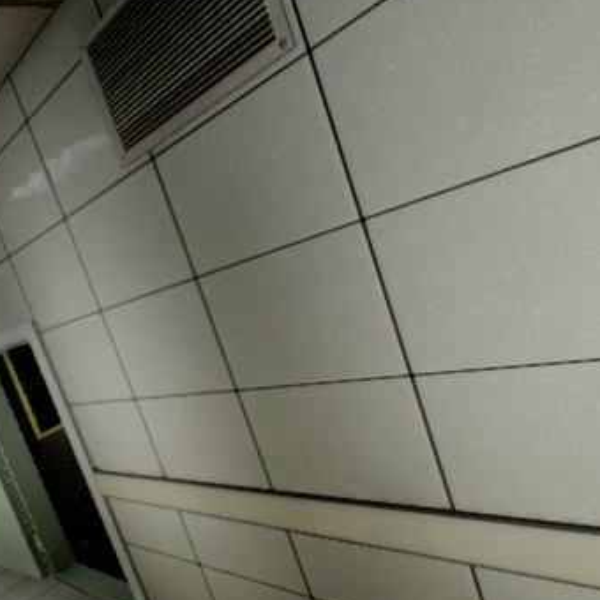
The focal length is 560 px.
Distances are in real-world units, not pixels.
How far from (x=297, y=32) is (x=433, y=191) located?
59 cm

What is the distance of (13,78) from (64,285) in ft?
3.36

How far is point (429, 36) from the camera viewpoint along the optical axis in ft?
4.72

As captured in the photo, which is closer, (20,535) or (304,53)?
(304,53)

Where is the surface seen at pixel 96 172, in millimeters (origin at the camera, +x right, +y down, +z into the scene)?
(-904, -558, 2437)

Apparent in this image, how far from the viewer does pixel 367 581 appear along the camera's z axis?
2135mm

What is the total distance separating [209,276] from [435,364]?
93 cm

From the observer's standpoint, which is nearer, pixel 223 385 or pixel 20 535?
pixel 223 385

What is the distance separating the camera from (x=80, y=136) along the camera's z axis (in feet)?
7.98

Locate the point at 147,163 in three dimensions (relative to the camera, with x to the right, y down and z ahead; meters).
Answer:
(-0.61, -0.53, 2.21)

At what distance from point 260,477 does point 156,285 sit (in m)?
0.94

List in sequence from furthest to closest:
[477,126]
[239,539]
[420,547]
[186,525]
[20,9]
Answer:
[186,525], [239,539], [20,9], [420,547], [477,126]

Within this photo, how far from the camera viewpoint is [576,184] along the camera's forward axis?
134cm

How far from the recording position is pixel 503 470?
165 centimetres

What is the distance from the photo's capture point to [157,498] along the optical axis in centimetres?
288

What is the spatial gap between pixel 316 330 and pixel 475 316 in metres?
0.54

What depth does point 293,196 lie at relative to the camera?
5.97 feet

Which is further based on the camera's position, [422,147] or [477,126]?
[422,147]

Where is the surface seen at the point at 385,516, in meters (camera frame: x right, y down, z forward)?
(0.28, 0.73, 1.91)

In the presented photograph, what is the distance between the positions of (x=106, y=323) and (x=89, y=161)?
802 millimetres

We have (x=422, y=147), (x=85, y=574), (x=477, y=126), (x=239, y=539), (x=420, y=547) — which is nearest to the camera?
(x=477, y=126)

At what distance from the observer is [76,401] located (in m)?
3.28

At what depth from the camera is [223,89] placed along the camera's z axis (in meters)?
1.83
